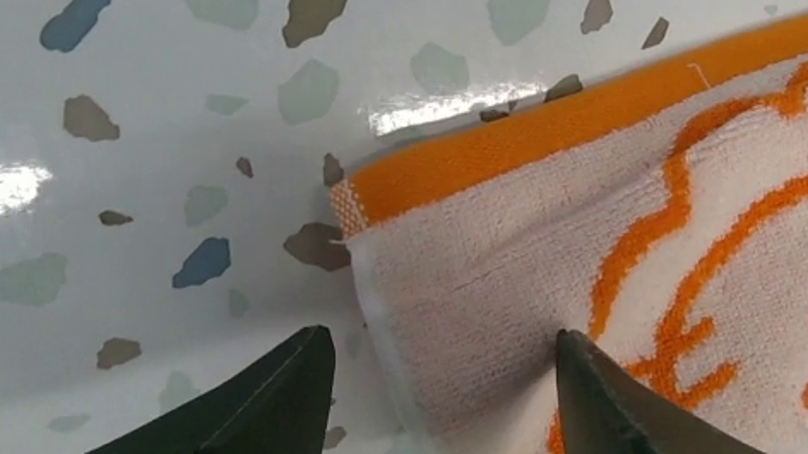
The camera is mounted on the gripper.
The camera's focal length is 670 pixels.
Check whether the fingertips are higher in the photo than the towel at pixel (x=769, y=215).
no

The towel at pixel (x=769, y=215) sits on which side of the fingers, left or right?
right

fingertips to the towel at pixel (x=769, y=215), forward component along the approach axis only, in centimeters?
3

